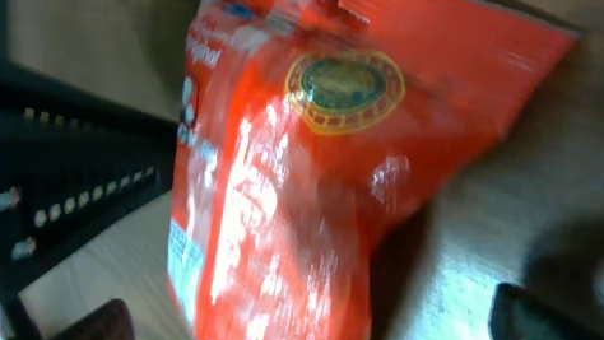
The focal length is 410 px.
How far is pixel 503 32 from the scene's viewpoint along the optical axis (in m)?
0.10

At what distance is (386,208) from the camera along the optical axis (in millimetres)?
96

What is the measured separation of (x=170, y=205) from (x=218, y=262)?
4.16 inches

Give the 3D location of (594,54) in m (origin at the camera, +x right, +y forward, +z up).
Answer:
(0.061, 0.086, 0.024)

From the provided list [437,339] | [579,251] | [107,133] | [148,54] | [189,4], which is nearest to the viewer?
[579,251]

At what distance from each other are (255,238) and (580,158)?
0.08 metres

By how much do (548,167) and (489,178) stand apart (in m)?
0.01

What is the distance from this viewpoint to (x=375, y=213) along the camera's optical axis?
0.316 feet

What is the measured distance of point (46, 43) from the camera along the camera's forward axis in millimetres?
353

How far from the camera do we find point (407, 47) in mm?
104

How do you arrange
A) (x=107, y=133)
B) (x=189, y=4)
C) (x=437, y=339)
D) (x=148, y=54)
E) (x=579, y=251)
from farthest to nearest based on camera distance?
(x=148, y=54) > (x=189, y=4) > (x=107, y=133) > (x=437, y=339) > (x=579, y=251)

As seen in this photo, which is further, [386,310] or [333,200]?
[386,310]

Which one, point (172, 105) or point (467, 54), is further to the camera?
point (172, 105)

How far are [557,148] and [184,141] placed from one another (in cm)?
10.4

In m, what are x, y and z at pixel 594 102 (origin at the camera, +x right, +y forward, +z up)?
(0.062, 0.087, 0.014)

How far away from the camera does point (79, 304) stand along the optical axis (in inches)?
14.02

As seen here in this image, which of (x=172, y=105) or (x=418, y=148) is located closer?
(x=418, y=148)

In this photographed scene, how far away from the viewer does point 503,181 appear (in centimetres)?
10.1

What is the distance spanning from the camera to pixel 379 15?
107 millimetres

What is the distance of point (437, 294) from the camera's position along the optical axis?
0.12 meters

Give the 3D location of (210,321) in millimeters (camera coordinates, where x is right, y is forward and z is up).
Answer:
(-30, 134, -49)

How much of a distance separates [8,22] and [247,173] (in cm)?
47.4
